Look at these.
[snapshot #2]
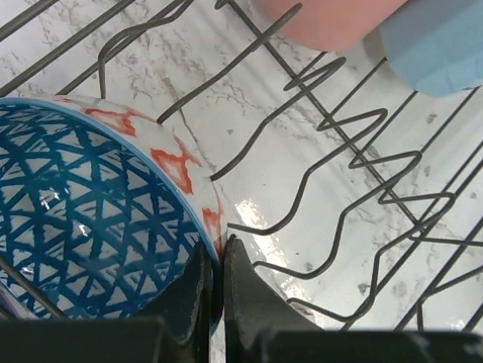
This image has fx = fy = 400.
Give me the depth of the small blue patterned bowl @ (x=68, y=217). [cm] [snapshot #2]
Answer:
18.3cm
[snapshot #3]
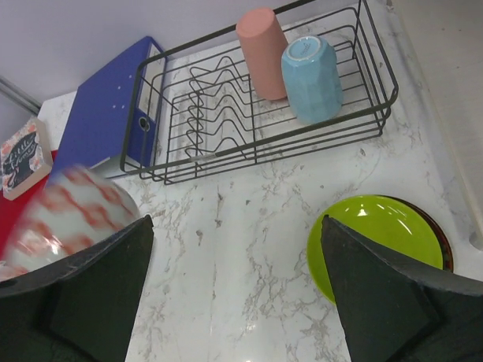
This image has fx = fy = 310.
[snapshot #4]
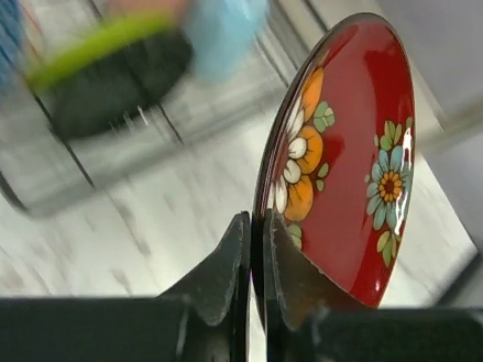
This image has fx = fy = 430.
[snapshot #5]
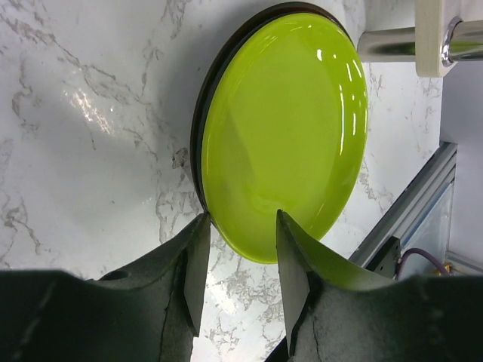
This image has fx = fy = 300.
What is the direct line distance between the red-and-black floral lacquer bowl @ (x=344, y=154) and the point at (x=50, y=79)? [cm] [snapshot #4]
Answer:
26.6cm
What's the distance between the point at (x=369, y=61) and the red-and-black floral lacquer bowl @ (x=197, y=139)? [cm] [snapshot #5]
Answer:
18.5cm
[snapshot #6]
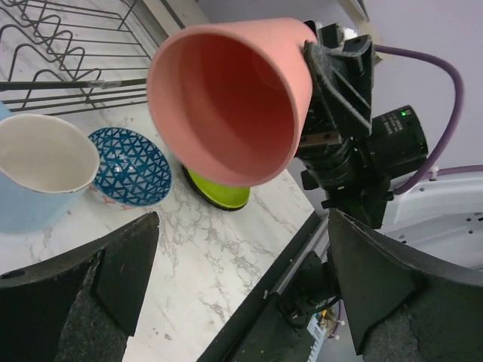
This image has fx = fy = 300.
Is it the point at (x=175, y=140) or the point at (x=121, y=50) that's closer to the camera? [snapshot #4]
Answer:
the point at (x=121, y=50)
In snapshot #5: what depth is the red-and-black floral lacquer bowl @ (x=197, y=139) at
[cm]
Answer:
14.2cm
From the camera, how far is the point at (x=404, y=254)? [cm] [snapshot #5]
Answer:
39.8cm
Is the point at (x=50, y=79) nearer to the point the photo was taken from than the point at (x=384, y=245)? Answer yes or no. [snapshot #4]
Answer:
no
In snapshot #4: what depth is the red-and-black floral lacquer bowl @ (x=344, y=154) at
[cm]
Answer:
20.1cm
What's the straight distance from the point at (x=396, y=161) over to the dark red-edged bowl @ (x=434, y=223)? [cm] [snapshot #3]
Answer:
10.5cm
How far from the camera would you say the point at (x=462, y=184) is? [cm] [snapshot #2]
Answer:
31.7cm
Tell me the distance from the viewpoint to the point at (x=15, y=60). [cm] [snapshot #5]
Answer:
11.1cm
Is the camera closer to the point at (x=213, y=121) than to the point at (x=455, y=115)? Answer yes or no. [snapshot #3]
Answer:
no
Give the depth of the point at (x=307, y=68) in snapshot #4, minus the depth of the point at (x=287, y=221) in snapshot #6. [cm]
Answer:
-51.7cm
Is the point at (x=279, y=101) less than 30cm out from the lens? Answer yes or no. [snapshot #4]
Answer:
no
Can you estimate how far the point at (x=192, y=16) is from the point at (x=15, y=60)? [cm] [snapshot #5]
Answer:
8.1cm
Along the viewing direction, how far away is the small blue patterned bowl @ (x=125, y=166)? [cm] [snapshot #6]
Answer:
41.9cm
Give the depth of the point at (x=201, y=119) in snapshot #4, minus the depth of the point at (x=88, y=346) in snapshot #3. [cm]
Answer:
44.6cm
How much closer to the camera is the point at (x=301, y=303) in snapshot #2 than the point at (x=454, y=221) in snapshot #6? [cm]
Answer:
13.3cm
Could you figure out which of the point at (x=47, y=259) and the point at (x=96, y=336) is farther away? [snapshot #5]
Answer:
the point at (x=47, y=259)
